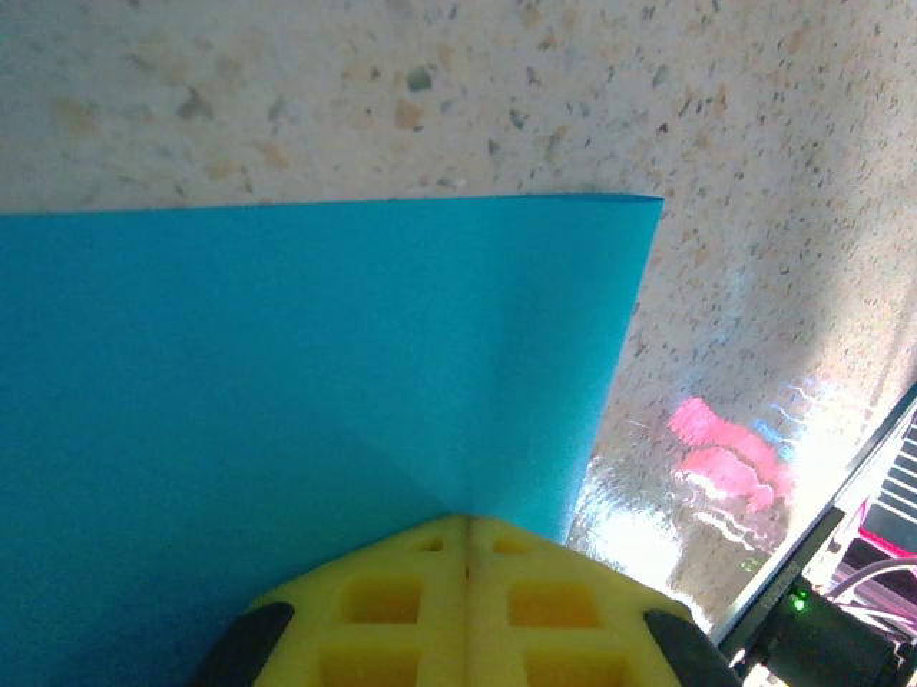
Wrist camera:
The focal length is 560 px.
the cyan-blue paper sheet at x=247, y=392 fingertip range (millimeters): 52
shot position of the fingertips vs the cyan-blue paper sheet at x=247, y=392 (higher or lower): lower
